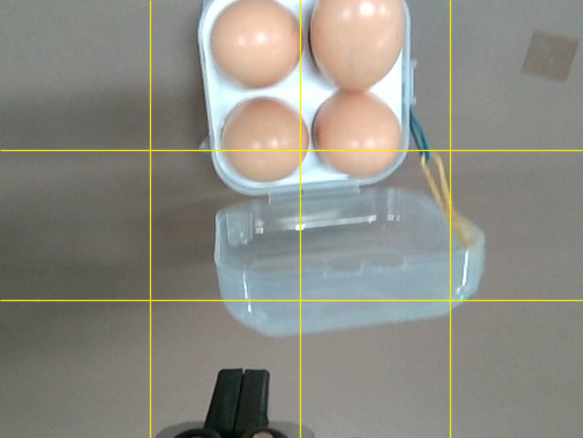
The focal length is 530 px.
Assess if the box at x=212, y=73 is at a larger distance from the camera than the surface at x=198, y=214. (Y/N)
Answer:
N
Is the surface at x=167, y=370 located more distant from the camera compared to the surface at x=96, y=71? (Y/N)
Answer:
Y
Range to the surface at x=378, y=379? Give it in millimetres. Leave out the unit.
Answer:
370
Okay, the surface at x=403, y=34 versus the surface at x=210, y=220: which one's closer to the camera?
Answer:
surface at x=403, y=34
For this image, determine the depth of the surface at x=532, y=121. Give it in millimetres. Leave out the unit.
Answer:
316
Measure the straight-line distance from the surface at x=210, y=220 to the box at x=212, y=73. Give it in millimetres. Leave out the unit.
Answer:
94
